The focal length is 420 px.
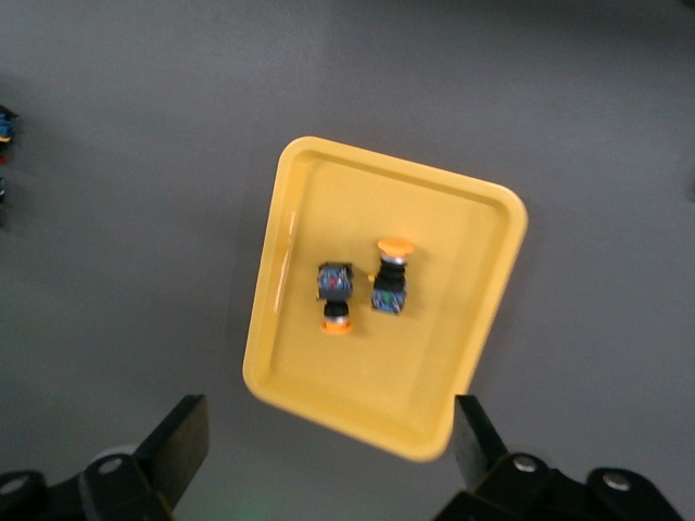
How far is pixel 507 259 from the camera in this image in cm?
41.9

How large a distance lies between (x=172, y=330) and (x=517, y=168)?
0.491 m

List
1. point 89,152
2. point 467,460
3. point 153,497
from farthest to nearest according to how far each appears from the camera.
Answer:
point 89,152 → point 467,460 → point 153,497

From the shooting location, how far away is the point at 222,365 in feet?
1.904

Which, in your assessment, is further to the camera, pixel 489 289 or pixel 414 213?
pixel 414 213

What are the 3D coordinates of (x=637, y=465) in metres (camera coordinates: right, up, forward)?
(0.315, -0.223, 0.456)

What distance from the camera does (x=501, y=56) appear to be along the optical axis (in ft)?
1.335

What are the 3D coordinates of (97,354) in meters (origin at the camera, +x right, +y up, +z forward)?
(-0.389, -0.142, 0.640)

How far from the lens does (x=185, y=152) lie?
524mm

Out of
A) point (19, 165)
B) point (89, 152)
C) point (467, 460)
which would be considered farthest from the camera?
point (19, 165)

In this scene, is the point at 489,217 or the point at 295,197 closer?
the point at 489,217

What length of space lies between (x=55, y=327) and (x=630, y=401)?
2.588ft

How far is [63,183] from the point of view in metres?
0.587

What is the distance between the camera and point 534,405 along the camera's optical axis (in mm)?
473

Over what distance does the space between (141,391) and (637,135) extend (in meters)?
0.707

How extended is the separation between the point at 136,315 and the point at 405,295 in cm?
39.4

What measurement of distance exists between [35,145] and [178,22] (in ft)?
0.939

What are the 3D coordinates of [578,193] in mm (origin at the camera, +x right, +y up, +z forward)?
(226, 68, 415)

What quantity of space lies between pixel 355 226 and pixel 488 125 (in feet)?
0.575

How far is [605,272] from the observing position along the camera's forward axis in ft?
1.389

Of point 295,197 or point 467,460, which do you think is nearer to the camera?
point 467,460

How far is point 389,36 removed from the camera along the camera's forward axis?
1.413ft

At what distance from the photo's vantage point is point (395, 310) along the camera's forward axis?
46.4cm
